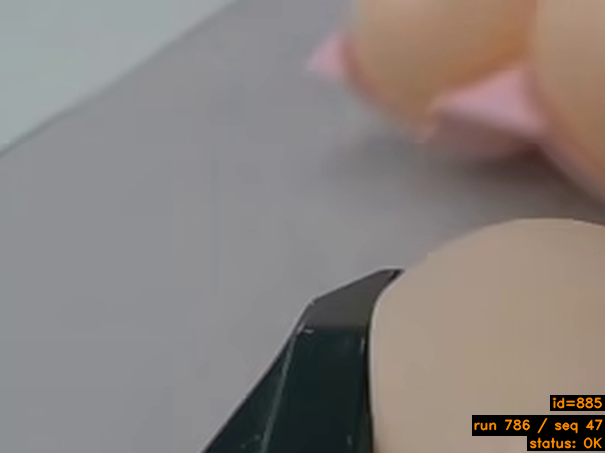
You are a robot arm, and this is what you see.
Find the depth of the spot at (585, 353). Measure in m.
About 0.06 m

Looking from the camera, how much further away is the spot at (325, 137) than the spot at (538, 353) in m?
About 0.13 m

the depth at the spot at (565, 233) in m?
About 0.08 m

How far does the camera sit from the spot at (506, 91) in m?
About 0.13 m

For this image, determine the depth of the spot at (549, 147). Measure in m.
About 0.13 m

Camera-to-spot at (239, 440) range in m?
About 0.07 m

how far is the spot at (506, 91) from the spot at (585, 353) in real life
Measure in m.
About 0.08 m

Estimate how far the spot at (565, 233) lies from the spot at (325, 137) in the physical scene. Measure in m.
About 0.12 m

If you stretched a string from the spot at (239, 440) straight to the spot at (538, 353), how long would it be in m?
About 0.02 m

